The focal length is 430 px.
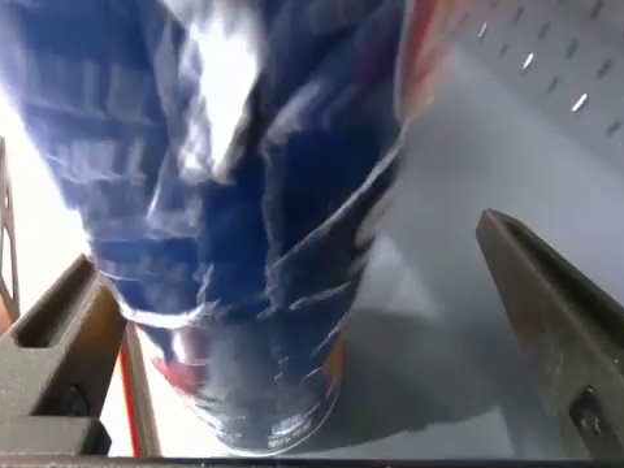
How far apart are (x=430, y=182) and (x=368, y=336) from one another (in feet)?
0.350

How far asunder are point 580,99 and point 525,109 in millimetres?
34

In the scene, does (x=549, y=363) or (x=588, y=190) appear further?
(x=588, y=190)

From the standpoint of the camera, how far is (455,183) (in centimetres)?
25.7

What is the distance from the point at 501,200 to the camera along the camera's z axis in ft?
0.822

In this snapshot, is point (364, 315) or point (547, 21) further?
point (547, 21)

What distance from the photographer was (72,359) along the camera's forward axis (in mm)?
75

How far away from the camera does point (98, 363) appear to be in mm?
86

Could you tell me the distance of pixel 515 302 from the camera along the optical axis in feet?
0.341

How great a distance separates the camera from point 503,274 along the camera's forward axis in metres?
0.109

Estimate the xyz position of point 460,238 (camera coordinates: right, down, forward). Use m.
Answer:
(0.079, 0.002, 0.231)

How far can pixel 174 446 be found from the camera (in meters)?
0.166

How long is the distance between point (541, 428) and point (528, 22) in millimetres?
263

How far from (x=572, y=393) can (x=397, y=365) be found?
0.109 metres

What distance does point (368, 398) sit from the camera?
0.181 metres

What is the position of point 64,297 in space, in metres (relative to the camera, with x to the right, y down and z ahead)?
(-0.051, 0.013, 0.086)

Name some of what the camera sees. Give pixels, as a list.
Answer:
- can [248, 221]

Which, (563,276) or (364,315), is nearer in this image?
(563,276)
